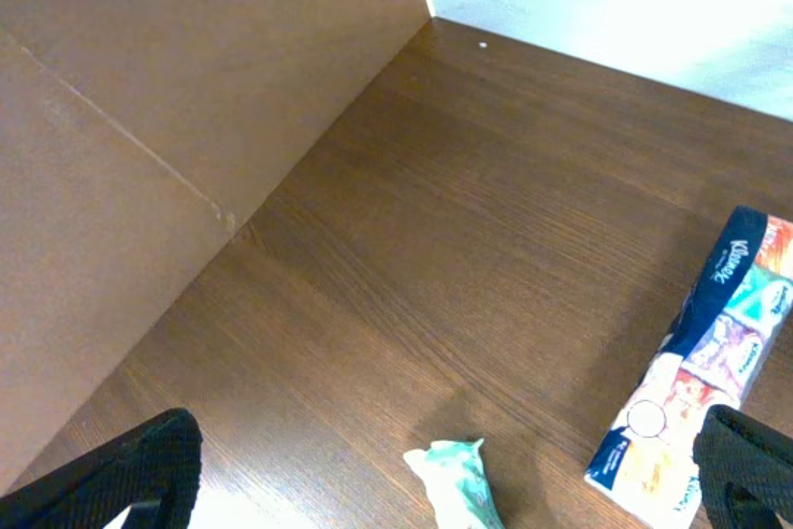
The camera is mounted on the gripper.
- the long colourful tissue pack at pixel column 767, row 252 L-R distance from jaws: 24.4 centimeters to the right
- range to the mint green packet at pixel column 447, row 468 from gripper tips: 30.8 centimeters
